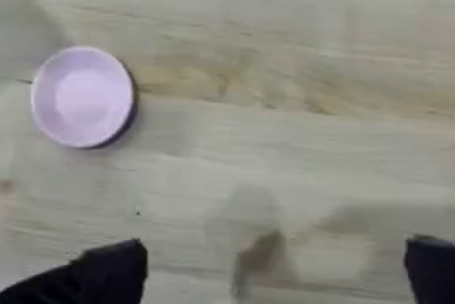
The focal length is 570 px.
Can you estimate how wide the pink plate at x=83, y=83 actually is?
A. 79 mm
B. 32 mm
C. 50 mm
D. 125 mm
A
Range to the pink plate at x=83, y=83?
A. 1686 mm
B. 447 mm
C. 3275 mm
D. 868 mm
B
